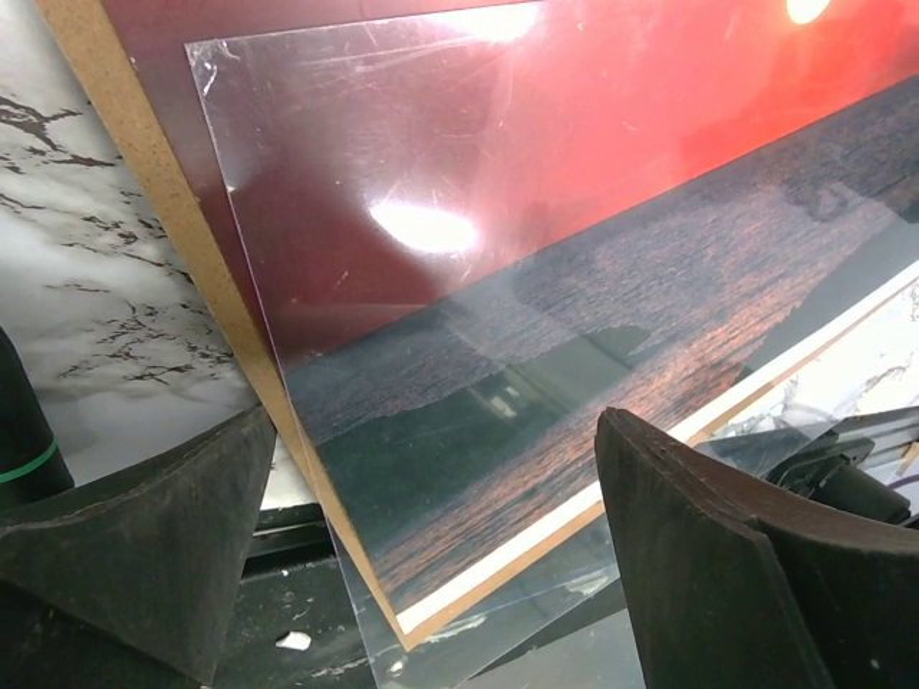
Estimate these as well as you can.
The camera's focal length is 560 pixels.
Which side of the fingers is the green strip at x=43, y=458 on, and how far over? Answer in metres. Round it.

left: 0.08

